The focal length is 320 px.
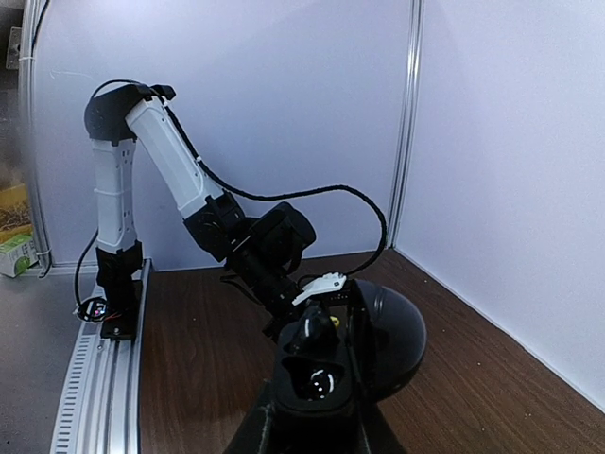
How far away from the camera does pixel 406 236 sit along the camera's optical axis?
37.48 inches

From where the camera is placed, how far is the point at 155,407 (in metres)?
0.37

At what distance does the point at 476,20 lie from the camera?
0.60 metres

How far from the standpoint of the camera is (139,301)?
588 millimetres

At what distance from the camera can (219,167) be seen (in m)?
0.75

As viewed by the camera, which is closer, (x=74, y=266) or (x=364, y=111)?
(x=74, y=266)

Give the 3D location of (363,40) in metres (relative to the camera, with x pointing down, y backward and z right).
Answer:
(-0.501, -0.764, 0.153)

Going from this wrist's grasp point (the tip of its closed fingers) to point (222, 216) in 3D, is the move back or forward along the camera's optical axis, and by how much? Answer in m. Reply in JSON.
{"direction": "forward", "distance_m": 0.323}

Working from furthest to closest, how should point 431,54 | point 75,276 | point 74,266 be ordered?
point 431,54
point 74,266
point 75,276

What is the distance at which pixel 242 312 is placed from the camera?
0.61 m

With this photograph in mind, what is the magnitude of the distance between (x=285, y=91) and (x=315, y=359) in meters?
0.76

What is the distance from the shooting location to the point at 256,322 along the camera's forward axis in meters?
0.59

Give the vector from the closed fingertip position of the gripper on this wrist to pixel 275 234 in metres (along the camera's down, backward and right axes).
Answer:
(-0.042, -0.327, -0.043)

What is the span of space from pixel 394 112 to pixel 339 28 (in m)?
0.29

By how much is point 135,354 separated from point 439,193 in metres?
0.80

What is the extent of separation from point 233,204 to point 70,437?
1.344 ft

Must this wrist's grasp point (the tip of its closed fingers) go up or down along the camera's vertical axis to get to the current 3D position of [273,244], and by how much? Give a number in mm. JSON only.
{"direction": "up", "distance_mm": 28}

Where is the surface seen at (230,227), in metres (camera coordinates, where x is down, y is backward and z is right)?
(0.004, -0.417, -0.102)

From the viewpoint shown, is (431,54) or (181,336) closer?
(181,336)

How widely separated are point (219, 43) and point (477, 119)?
24.91 inches

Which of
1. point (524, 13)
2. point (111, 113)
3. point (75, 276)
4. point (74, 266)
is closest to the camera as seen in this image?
point (111, 113)

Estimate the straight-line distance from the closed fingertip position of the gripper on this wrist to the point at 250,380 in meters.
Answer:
0.41

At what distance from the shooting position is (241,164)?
0.77 meters

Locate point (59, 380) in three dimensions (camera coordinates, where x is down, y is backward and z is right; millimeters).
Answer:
(246, -358, -391)

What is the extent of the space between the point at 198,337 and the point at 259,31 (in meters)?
0.68

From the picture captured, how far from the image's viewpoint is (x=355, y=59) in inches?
30.56

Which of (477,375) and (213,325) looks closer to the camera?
(477,375)
